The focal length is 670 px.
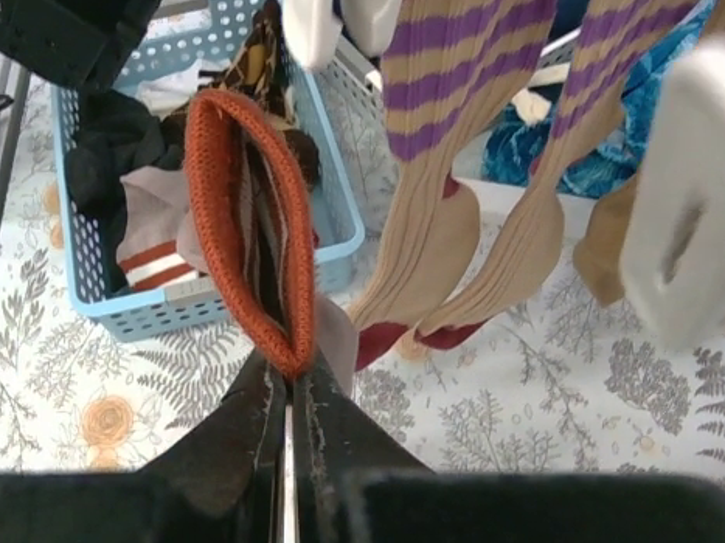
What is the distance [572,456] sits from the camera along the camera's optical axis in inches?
19.41

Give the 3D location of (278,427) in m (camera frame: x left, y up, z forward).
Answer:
(0.012, -0.022, 0.094)

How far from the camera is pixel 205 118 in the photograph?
0.124 metres

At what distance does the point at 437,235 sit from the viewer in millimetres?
317

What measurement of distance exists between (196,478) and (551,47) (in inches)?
21.78

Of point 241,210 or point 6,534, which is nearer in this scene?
point 6,534

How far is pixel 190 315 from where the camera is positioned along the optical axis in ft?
1.649

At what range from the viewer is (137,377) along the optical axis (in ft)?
1.658

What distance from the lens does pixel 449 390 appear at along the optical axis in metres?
0.512

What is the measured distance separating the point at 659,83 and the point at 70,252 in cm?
49.7

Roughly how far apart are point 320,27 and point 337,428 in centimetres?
6.7

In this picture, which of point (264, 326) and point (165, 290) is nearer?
point (264, 326)

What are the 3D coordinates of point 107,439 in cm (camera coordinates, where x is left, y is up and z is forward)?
(19.0, -12.5, 48.3)

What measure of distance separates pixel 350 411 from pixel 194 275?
0.391m

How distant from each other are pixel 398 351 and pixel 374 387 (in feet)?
0.112

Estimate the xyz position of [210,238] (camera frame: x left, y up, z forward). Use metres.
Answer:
(0.028, 0.006, 0.121)

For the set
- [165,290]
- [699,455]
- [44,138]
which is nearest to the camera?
[165,290]

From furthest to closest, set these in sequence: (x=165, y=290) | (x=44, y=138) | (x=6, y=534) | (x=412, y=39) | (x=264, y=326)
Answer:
(x=44, y=138) > (x=165, y=290) > (x=412, y=39) > (x=264, y=326) > (x=6, y=534)

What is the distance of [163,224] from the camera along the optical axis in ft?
1.604

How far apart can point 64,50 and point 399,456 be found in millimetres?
245

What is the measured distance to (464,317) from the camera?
38.5cm

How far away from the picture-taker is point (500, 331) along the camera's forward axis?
535 mm

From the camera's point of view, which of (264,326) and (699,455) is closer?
(264,326)
